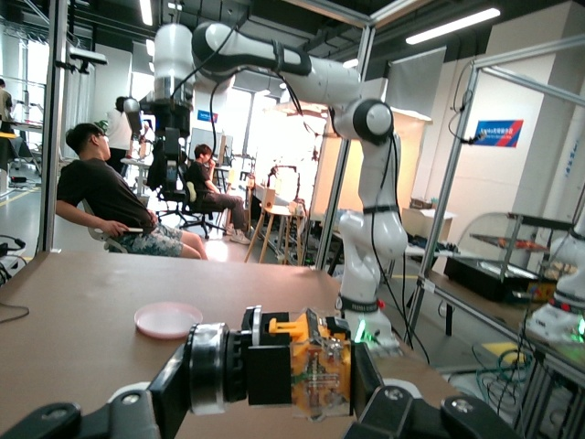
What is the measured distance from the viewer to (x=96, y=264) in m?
1.319

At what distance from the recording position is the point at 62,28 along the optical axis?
1222 millimetres

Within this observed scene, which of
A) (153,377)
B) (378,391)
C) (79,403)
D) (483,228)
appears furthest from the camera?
(483,228)

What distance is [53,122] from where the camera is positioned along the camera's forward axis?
128.5 centimetres

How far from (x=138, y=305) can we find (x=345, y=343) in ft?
3.542

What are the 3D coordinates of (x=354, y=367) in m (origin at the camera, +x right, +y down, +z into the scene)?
(0.023, 0.056, 0.137)

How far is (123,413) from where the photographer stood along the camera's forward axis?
0.104 metres

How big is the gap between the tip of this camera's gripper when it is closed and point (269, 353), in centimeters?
3.3

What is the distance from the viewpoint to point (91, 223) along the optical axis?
2.188m

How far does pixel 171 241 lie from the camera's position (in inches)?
96.27

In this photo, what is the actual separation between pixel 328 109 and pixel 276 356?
908 mm

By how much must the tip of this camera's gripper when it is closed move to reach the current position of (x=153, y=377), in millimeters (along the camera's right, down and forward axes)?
(-302, 275, 607)

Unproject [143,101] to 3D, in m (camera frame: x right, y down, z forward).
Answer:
(-0.307, -0.246, 0.714)

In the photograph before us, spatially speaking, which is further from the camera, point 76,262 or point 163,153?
point 76,262

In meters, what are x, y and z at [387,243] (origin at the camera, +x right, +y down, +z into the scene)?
(0.250, 0.055, 0.966)

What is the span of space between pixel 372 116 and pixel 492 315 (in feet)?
3.939

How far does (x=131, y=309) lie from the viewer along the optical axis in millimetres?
1041

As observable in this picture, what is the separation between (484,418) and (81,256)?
5.102 ft

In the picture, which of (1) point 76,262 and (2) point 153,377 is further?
(1) point 76,262

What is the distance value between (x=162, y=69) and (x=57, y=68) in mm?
841

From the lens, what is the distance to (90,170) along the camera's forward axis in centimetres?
225.9

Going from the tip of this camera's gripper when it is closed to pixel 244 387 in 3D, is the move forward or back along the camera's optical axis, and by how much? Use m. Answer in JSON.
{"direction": "back", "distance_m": 0.027}

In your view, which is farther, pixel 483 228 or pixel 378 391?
pixel 483 228

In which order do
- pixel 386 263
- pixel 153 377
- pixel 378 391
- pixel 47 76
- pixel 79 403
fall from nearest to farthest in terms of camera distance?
pixel 378 391
pixel 79 403
pixel 153 377
pixel 386 263
pixel 47 76

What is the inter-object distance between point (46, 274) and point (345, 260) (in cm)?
98.5

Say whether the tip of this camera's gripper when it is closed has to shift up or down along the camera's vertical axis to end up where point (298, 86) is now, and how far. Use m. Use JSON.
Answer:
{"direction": "up", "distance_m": 0.383}

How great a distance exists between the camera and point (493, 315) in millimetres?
1573
